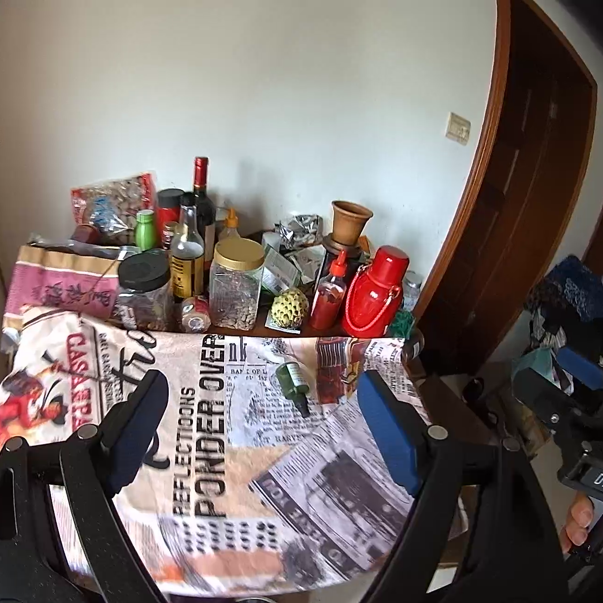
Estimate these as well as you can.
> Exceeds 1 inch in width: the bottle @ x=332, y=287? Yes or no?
Yes.
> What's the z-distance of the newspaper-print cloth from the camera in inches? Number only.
10.9
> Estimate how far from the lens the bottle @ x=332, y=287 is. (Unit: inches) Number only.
21.8
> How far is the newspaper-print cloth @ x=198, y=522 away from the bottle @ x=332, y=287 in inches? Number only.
18.5
